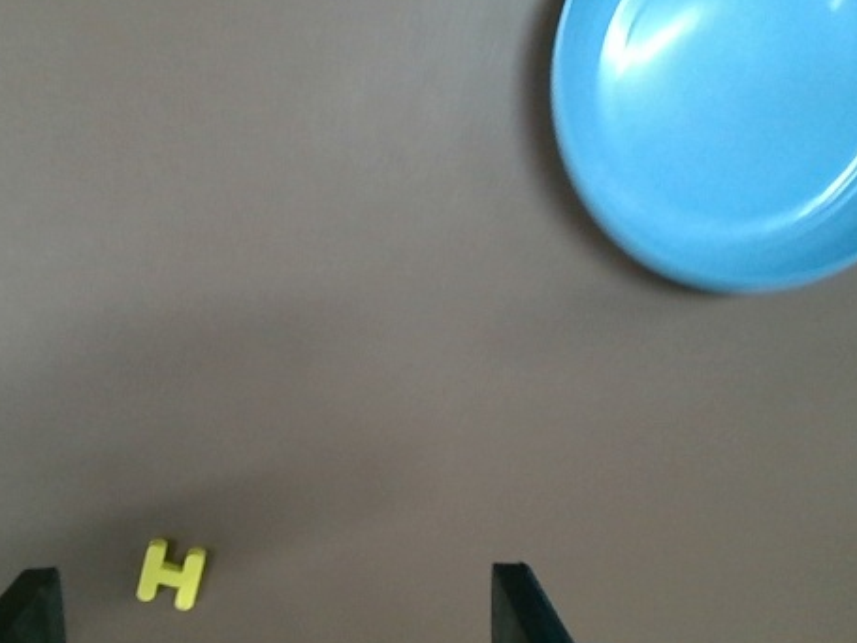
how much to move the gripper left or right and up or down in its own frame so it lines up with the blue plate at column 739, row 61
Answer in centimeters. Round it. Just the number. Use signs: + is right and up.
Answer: (21, 16)
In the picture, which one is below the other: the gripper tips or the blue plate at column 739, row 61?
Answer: the gripper tips
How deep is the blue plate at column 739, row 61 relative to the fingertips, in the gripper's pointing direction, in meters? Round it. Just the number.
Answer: 0.19
